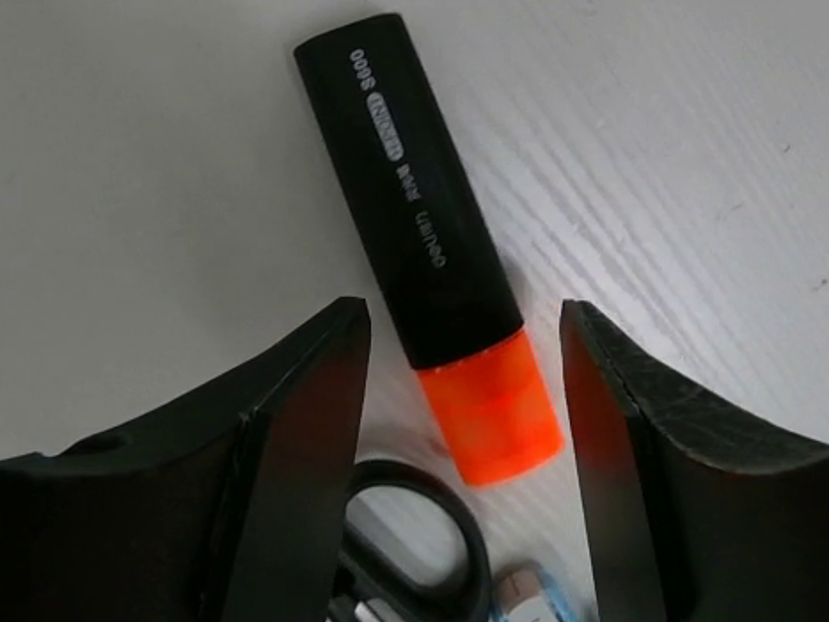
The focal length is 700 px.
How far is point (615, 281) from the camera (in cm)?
17.2
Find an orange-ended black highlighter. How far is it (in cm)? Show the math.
Position in the image: (400, 169)
Opposite edges: (344, 27), (517, 473)
Size in the image = sqrt((517 - 344)^2 + (473 - 27)^2) = 478 px
Actual size ≈ 10.3 cm
Distance from the camera = focal length * actual size / size in the image = 700 * 10.3 / 478 = 15.1 cm
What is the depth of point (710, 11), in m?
0.167
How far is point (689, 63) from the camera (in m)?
0.167
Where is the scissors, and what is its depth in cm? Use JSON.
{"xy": [446, 614], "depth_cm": 16.8}
